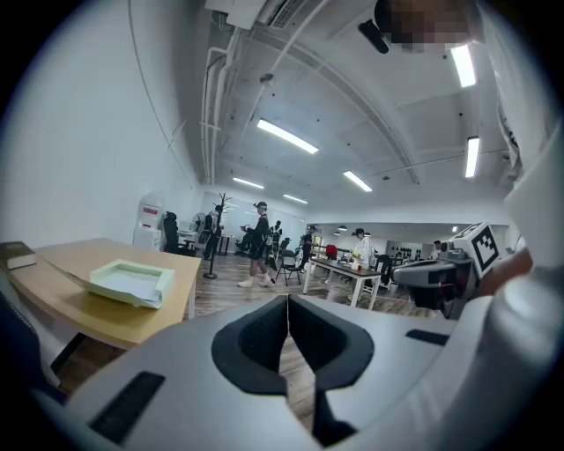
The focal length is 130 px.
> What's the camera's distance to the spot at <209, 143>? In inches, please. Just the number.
94.9
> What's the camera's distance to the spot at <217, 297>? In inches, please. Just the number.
68.7
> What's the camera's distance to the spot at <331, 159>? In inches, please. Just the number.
147.9
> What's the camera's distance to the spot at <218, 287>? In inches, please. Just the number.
81.8
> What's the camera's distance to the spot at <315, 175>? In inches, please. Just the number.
193.3
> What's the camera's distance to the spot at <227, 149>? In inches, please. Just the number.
160.7
